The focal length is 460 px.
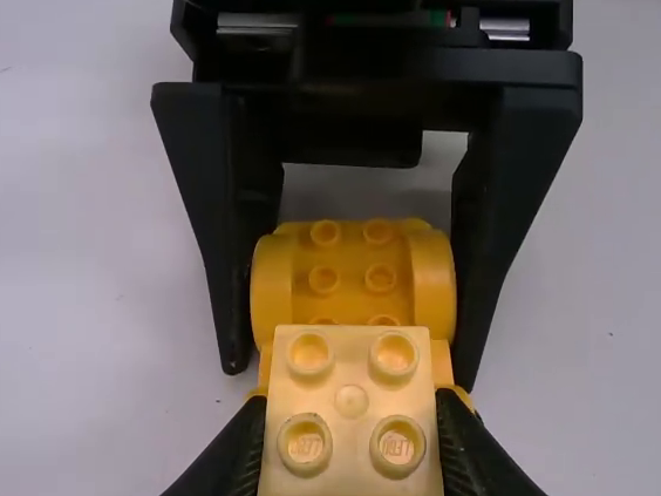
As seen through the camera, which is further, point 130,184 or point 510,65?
point 130,184

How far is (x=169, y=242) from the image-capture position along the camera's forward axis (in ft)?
0.565

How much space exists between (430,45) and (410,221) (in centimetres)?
4.5

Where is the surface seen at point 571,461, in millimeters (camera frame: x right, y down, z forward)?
(68, 60, 124)

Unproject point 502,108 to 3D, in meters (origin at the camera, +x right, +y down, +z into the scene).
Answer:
(0.039, -0.032, 0.102)

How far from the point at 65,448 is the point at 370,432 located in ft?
0.328

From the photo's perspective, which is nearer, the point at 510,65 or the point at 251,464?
the point at 251,464

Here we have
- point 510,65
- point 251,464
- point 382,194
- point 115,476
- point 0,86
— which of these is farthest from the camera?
point 0,86

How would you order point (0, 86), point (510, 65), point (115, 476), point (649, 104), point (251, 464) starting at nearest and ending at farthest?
1. point (251, 464)
2. point (510, 65)
3. point (115, 476)
4. point (649, 104)
5. point (0, 86)

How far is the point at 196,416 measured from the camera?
0.445 feet

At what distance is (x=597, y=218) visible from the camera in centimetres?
17.2

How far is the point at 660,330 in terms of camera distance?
0.476 ft

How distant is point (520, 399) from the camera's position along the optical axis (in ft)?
0.442

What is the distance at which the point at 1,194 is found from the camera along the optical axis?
189mm

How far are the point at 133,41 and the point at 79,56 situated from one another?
0.028 metres

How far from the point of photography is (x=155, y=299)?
0.159 metres

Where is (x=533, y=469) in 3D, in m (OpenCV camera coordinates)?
(0.057, 0.062, 0.123)

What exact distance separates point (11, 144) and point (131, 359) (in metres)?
0.126

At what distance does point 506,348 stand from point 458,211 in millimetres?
47

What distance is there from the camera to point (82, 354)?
5.84 inches

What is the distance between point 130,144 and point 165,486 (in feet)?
0.463

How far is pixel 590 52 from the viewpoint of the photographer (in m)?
0.233

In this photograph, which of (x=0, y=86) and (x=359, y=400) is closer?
(x=359, y=400)
